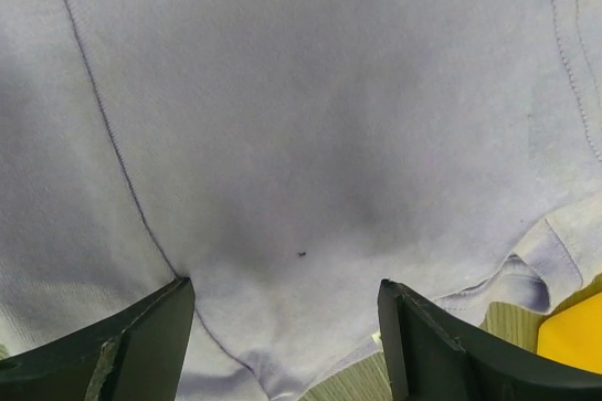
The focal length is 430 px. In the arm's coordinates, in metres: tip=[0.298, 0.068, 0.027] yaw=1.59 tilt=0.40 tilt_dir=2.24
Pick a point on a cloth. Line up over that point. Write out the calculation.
Cloth: pixel (288, 143)
Where the gripper would land: (274, 270)
Error right in the picture ≈ 0.006 m
Error up in the picture ≈ 0.048 m
Picture right, in the arm's axes = (cos(yaw), sin(yaw)) = (cos(1.59), sin(1.59)) = (-0.019, 1.000)
Picture up, in the arm's axes = (-sin(yaw), cos(yaw)) = (-1.000, -0.019)
Move = error right · picture right + error up · picture up = 0.006 · (-0.019, 1.000) + 0.048 · (-1.000, -0.019) = (-0.048, 0.005) m
Goal = tip + move = (0.298, 0.068) + (-0.048, 0.005) = (0.250, 0.073) m
Distance to move = √((-0.048)² + 0.005²) = 0.048 m
Lined up before the move (within 0.02 m)? 0.048 ≥ 0.02, so no
